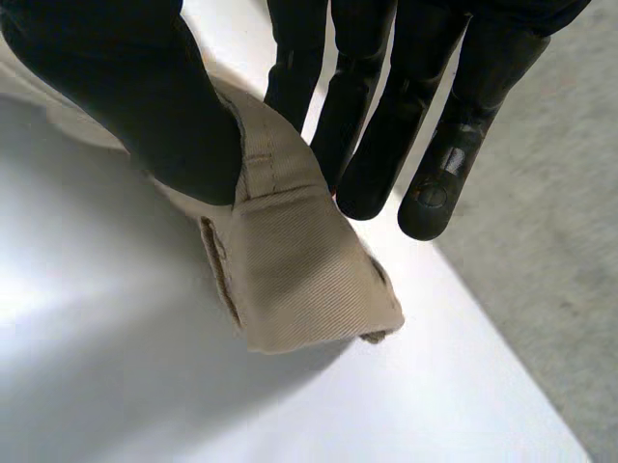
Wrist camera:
depth of the surface at (393, 230)
I need it in mm. Tell me briefly.
=> Estimated at 576 millimetres.
Could you work out the distance between the surface at (390, 268) and the surface at (608, 140)? I need it in mm. Tell me briefly.
=> Just about 335 millimetres.
Quick one: depth of the surface at (533, 219)? I need it in mm. Tell me briefly.
=> Roughly 564 millimetres.
Need depth of the surface at (608, 140) from the camera. I need it in mm. Tell me briefly.
=> Maybe 498 millimetres.
Is the surface at (98, 273) farther from the camera than the surface at (420, 284), or is it the other way around? Tell me briefly.
=> the surface at (420, 284)
